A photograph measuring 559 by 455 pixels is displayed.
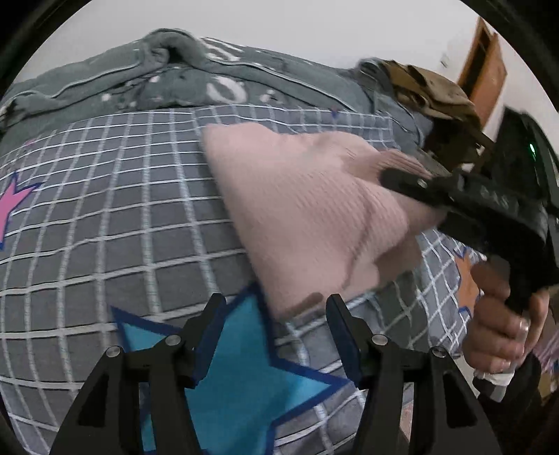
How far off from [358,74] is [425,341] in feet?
2.478

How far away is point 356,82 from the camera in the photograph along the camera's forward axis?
0.531m

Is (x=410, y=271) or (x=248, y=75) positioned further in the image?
(x=248, y=75)

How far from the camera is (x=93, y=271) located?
11.8 centimetres

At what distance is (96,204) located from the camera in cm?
16.0

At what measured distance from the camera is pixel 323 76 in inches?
18.38

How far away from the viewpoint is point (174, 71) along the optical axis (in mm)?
303

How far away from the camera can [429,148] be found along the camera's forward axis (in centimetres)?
70.9

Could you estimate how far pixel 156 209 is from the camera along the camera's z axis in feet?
0.586

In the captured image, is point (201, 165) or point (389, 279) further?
point (201, 165)

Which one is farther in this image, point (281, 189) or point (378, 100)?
point (378, 100)

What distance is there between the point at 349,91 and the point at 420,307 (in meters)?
0.596

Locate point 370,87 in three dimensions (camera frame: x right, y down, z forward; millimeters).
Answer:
(302, -498, 505)

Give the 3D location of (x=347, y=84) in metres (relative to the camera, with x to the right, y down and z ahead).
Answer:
(0.218, -0.483, 0.497)

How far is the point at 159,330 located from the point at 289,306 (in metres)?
0.085

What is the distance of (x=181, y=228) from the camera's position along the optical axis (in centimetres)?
17.2

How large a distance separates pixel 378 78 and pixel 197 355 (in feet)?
2.594

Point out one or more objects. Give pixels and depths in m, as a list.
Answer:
- pink knitted garment (307, 209): 0.137 m
- rumpled grey-green quilt (196, 77): 0.326 m
- grey checked bedspread (104, 224): 0.149 m
